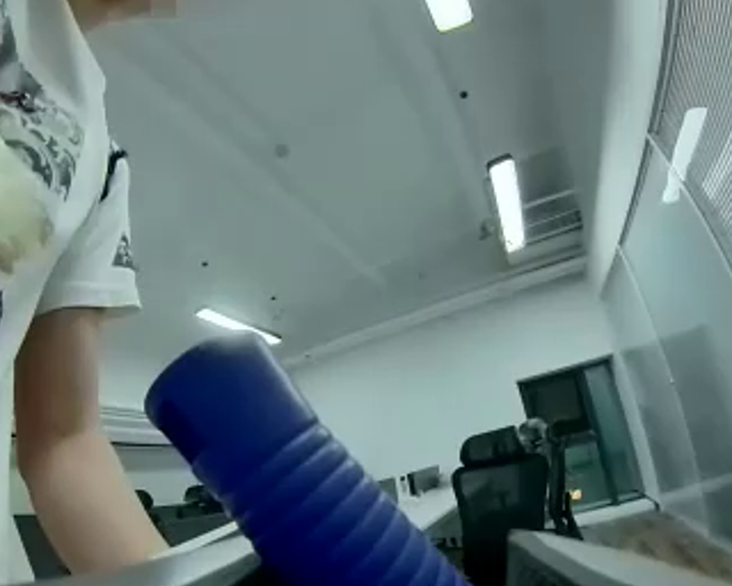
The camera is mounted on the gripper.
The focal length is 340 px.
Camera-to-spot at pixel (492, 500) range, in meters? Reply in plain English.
Its depth is about 1.39 m.

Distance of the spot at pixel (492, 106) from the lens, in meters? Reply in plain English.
It's about 2.81 m away.

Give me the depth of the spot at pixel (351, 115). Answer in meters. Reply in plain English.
Roughly 2.74 m from the viewpoint.

